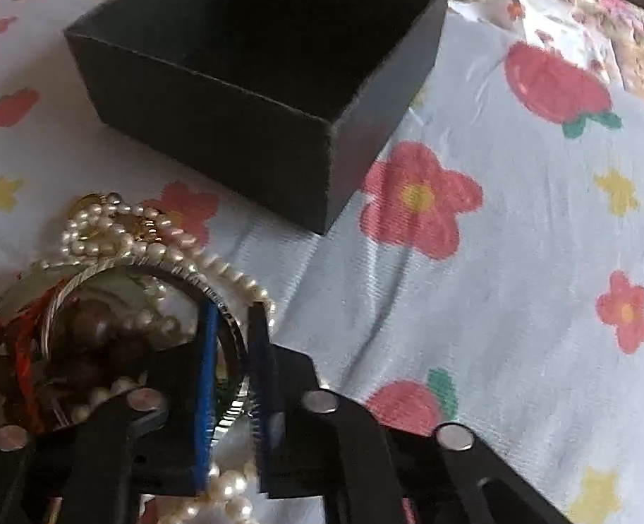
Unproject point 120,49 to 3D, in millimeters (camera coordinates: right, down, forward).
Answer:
(-69, -74, 128)

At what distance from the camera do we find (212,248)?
15.8 centimetres

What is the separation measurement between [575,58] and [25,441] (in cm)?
96.4

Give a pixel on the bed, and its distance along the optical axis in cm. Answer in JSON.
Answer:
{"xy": [550, 262], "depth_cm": 16.2}

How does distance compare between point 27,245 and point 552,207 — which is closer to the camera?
point 27,245

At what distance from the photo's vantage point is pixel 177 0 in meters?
0.181

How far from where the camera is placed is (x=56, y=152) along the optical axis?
178 millimetres

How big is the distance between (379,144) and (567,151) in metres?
0.108

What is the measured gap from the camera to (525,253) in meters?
0.164

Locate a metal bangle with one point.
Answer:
[233, 409]

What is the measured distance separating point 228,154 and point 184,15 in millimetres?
107

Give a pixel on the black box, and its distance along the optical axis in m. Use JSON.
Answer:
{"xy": [269, 70], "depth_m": 0.207}

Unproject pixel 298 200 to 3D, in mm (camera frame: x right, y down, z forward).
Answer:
(-8, -21, 147)

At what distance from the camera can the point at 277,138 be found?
126 millimetres

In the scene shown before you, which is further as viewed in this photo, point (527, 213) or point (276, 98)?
point (276, 98)

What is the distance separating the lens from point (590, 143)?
0.648ft

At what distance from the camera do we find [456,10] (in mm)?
730

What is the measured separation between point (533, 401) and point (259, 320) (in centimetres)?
10.1

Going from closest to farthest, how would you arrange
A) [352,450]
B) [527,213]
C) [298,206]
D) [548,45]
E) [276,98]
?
[352,450] < [298,206] < [527,213] < [276,98] < [548,45]

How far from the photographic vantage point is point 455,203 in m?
0.174
